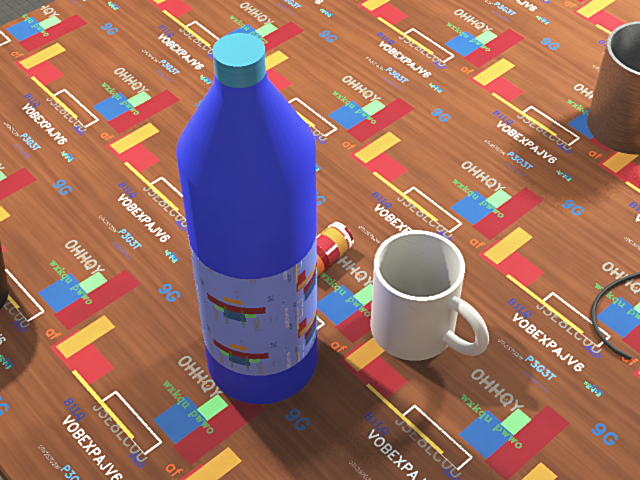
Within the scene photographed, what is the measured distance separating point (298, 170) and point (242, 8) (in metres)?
0.540

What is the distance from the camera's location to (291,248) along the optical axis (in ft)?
2.219

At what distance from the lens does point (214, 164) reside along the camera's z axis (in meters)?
0.622

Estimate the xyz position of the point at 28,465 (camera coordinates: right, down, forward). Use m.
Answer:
(-0.216, 0.167, 0.768)

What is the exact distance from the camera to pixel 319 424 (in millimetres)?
791

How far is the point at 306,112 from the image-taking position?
1019 millimetres

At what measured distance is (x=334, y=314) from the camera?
858 millimetres

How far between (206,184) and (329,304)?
0.264 metres

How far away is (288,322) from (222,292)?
0.190 feet

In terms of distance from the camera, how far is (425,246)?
822mm

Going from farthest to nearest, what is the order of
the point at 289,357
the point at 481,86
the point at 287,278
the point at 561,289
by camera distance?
1. the point at 481,86
2. the point at 561,289
3. the point at 289,357
4. the point at 287,278

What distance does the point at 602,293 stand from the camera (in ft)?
2.848

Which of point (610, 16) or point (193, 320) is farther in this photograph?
point (610, 16)

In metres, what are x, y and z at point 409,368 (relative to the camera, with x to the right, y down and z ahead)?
(0.071, 0.102, 0.824)

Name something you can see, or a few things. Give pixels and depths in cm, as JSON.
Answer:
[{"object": "bottle", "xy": [252, 228], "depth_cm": 64.7}]

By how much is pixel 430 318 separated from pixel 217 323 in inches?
6.47

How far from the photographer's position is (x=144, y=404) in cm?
80.2

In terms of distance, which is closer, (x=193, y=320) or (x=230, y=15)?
(x=193, y=320)
